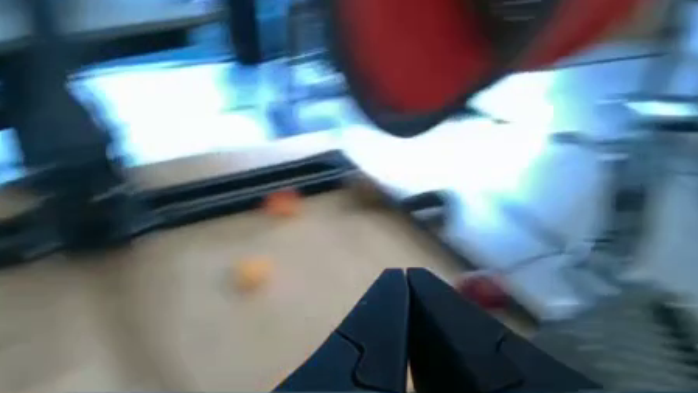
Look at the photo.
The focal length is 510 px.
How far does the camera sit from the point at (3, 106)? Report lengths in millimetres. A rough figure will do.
It's 766 millimeters away.
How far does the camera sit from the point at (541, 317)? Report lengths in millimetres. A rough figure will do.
It's 519 millimeters away.
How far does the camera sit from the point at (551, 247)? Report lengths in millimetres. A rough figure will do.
It's 2188 millimeters away.
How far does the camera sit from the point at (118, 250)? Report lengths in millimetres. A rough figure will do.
It's 588 millimeters away.
